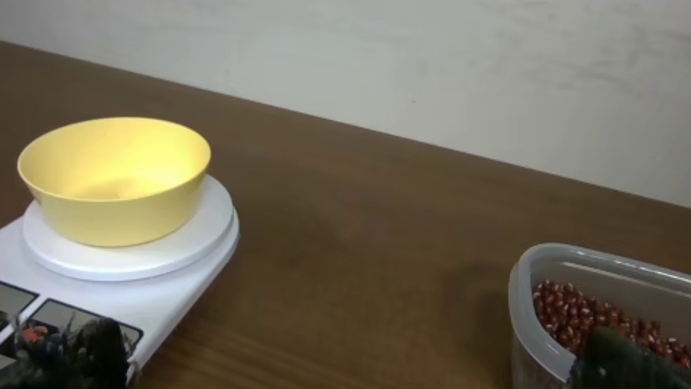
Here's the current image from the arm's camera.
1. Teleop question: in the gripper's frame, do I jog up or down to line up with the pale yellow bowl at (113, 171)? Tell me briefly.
It's down.
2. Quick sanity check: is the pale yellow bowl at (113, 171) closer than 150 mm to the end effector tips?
No
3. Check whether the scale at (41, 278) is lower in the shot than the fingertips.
No.
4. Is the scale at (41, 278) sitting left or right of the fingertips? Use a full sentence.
To center on the scale, the arm must translate left.
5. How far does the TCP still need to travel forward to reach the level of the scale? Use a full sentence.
Depth-wise, along the approach, the scale lies in front of the fingers by 170 mm.
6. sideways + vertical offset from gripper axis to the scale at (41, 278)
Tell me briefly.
Shift 200 mm to the left and 113 mm down.
